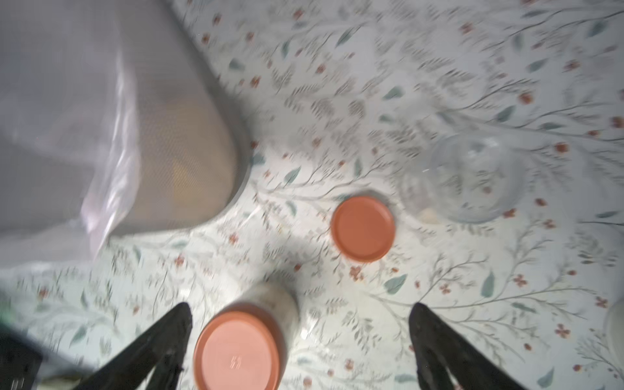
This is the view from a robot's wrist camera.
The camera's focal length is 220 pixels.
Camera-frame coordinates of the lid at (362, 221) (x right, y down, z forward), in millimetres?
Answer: (79, 37, 288)
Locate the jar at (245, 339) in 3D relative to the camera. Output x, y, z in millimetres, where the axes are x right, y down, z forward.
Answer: (-49, 120, 190)
